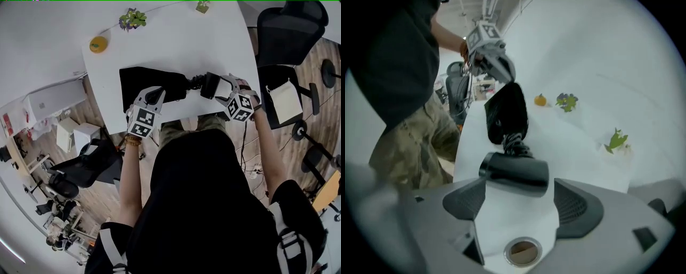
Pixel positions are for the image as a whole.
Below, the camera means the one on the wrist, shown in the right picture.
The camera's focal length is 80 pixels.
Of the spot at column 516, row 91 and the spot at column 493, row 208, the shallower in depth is the spot at column 493, row 208.
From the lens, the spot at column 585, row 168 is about 208 mm away.
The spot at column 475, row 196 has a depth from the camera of 61 mm.
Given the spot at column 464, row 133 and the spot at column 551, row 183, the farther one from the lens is the spot at column 464, row 133.
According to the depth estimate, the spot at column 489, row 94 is 2180 mm from the camera.
